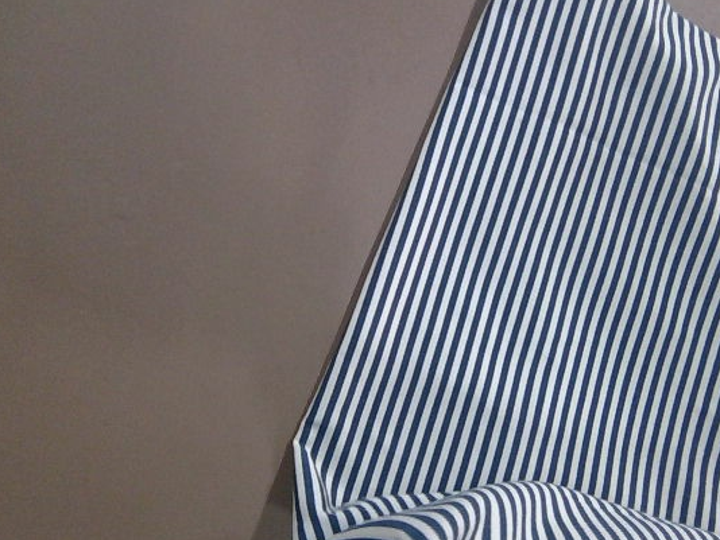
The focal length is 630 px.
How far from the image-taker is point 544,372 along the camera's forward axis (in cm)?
28.4

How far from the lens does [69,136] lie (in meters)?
0.27

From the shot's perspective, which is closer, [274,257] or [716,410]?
[274,257]

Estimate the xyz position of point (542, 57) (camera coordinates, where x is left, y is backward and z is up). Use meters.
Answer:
(-0.086, -0.296, 0.101)

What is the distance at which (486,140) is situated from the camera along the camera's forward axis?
11.34 inches

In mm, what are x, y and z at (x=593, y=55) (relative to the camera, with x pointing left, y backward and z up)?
(-112, -298, 103)

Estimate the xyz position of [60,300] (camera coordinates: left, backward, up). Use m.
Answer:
(0.123, -0.261, -0.013)

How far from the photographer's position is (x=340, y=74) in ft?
0.93

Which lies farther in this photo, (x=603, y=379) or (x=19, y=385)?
(x=603, y=379)

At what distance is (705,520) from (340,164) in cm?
23.9

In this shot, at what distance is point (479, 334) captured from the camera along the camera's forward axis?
278mm

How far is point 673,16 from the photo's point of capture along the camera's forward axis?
0.997 feet

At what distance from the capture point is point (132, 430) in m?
0.26

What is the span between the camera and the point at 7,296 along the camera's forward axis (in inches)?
10.20

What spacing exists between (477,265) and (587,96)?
100 mm

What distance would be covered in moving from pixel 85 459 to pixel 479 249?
18.7 centimetres

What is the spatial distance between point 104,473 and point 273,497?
0.07 meters

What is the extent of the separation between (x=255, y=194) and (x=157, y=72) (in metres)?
0.07

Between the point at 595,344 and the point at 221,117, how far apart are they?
19.9cm

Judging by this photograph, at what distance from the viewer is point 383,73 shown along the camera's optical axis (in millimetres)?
285
